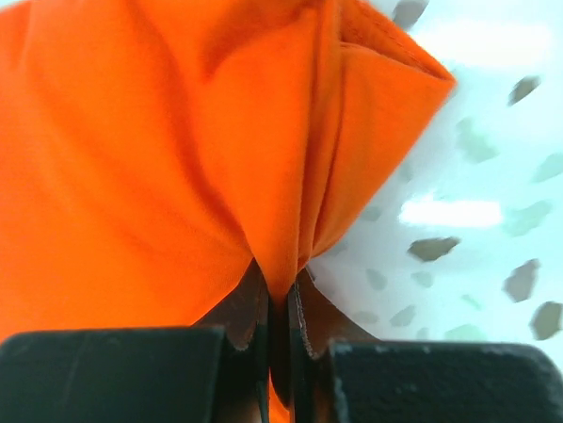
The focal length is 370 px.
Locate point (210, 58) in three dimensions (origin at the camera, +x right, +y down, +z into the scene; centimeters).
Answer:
(-2.4, -5.2, 12.8)

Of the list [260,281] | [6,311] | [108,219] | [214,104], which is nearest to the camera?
[260,281]

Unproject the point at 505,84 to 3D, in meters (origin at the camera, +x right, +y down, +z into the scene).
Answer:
(0.079, -0.045, 0.130)

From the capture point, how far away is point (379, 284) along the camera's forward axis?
0.549 ft

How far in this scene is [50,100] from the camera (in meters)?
0.141

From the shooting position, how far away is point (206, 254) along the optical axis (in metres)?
0.154

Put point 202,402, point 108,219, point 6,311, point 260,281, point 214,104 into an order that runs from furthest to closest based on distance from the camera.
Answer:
point 6,311 → point 108,219 → point 214,104 → point 260,281 → point 202,402

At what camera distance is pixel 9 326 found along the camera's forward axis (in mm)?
191

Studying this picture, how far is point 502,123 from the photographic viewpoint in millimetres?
135

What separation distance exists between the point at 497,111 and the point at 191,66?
0.111m

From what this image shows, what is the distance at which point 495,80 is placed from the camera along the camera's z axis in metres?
0.130

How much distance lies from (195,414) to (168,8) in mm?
128

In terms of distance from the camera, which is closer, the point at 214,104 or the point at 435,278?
the point at 214,104

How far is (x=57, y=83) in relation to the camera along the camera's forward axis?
139 millimetres

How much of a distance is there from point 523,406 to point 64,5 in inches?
6.52

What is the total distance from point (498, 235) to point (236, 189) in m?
0.107

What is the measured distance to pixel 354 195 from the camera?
0.138 metres

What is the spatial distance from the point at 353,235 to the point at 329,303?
70 millimetres

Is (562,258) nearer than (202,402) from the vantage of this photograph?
No

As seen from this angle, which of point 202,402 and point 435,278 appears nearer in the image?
point 202,402

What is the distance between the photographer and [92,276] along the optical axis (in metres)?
0.173

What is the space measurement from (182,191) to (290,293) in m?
0.064

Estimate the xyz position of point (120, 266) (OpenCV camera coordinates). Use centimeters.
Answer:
(-7.3, 2.5, 16.7)
